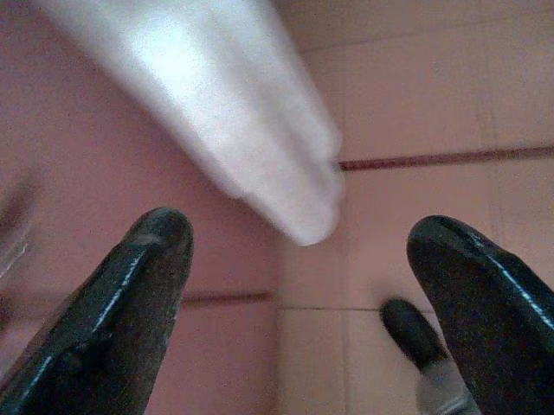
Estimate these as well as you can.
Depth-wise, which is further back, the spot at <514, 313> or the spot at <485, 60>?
the spot at <485, 60>
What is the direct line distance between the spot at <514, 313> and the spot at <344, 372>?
71.2 cm
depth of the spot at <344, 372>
69.9 cm
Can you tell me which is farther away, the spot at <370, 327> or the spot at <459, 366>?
the spot at <370, 327>
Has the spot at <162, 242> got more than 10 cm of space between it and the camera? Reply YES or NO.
NO
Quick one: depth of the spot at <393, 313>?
66.6 cm
